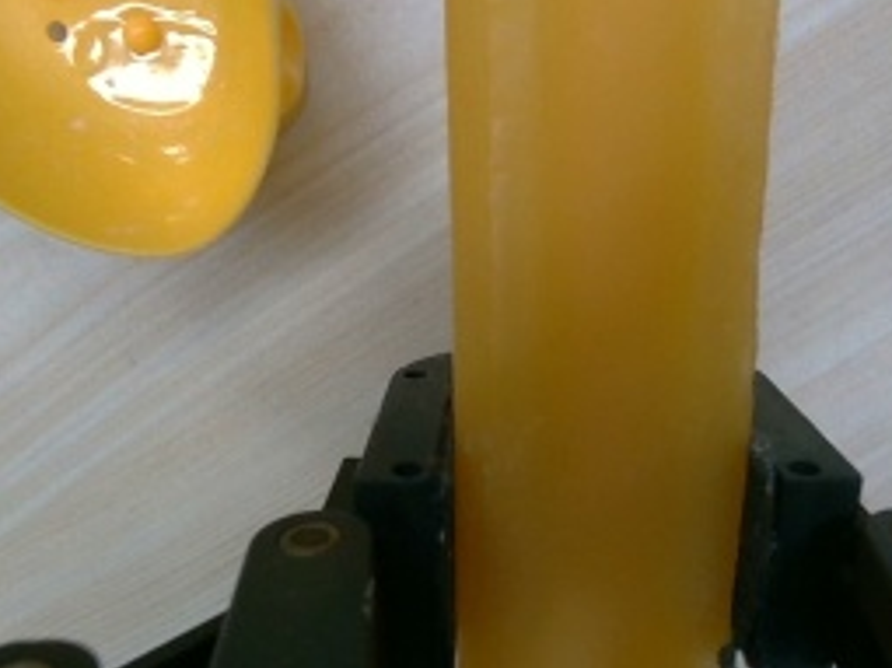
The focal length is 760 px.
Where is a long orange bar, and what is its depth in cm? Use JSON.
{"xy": [610, 33], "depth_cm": 6.7}
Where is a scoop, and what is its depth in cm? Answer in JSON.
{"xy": [85, 64], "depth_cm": 15.6}
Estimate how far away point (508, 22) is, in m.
0.07
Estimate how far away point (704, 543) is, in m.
0.08
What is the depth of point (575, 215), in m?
0.07
